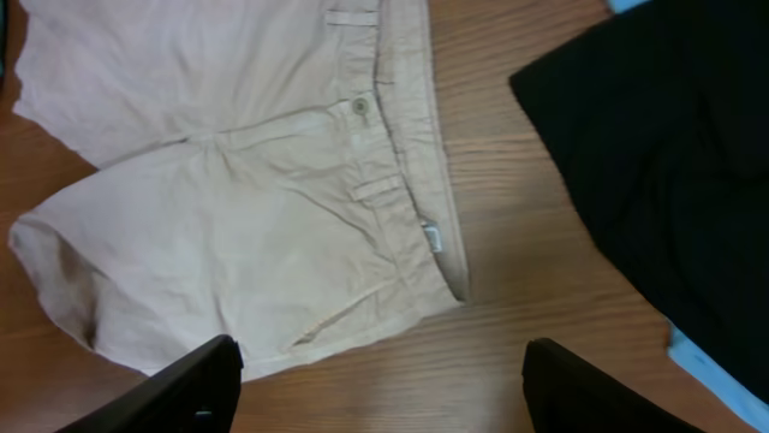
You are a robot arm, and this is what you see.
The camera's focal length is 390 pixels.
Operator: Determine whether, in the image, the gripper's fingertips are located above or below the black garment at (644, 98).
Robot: below
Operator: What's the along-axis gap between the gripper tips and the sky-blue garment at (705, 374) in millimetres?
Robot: 181mm
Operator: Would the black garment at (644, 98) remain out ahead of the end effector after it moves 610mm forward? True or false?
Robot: false
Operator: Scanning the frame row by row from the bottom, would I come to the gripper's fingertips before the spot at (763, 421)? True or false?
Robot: false
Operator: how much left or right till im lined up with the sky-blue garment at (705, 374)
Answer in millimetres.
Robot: 285mm to the right
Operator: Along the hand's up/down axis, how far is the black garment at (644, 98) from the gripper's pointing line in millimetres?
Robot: 25mm up
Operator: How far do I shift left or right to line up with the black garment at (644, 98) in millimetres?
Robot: 226mm to the right
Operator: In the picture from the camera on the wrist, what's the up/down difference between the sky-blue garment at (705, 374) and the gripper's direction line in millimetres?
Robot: 198mm down
